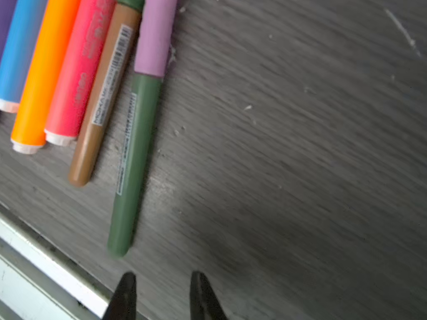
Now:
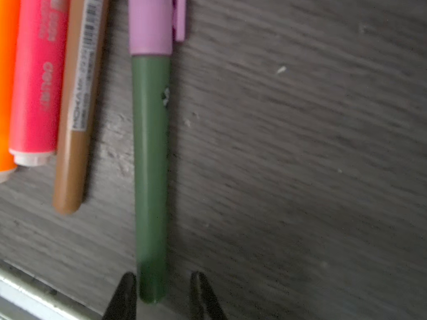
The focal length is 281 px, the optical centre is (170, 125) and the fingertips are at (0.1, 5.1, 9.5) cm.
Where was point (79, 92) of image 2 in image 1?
[103, 98]
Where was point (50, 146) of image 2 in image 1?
[74, 133]
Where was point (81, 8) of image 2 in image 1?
[115, 40]
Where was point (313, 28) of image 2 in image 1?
[273, 83]
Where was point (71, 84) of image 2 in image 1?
[97, 91]
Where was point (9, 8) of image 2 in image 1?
[64, 30]
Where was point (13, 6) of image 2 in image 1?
[67, 29]
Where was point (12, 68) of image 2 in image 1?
[57, 72]
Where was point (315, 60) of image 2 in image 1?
[272, 105]
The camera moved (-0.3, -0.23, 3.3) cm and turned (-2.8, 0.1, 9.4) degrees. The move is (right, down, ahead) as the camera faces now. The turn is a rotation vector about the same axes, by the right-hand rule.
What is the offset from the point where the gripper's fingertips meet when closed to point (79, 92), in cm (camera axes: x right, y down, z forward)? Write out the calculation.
Match in image 1: (103, 98)
Lens distortion: small
With the camera's turn undone = (103, 98) rotated by (2.8, -0.1, -9.4) degrees = (97, 96)
Shift in x = 97 − 79 = 18 px
Pixels from centre = 97 − 170 = -73 px
Depth = (focal length × move right − pixels from centre × move ahead) ÷ shift = (281 × (-0.3) − (-73) × 3.3) ÷ 18 = (-84.3 − (-240.9)) ÷ 18 = 156.6 ÷ 18 = 8.7 cm
Right of the camera = (x − centre x) × depth ÷ focal length = (79 − 170) × 8.7 ÷ 281 = -2.8 cm
Down from the camera = (y − centre y) × depth ÷ focal length = (92 − 125) × 8.7 ÷ 281 = -1.0 cm
From the fingertips = (right, down, depth) − fingertips = (-2.8, -1.0, 8.7) − (0.1, 5.1, 9.5) = (-2.9, -6.1, -0.8) cm
Is that point where the fingertips would close? no
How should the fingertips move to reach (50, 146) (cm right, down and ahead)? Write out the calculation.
Match in image 1: (74, 133)
Lens distortion: small
With the camera's turn undone = (74, 133) rotated by (2.8, -0.1, -9.4) degrees = (75, 135)
Shift in x = 75 − 50 = 25 px
Pixels from centre = 75 − 170 = -95 px
Depth = (focal length × move right − pixels from centre × move ahead) ÷ shift = (281 × (-0.3) − (-95) × 3.3) ÷ 25 = (-84.3 − (-313.5)) ÷ 25 = 229.2 ÷ 25 = 9.2 cm
Right of the camera = (x − centre x) × depth ÷ focal length = (50 − 170) × 9.2 ÷ 281 = -3.9 cm
Down from the camera = (y − centre y) × depth ÷ focal length = (146 − 125) × 9.2 ÷ 281 = 0.7 cm
From the fingertips = (right, down, depth) − fingertips = (-3.9, 0.7, 9.2) − (0.1, 5.1, 9.5) = (-4.0, -4.4, -0.3) cm
Is that point where the fingertips would close? no
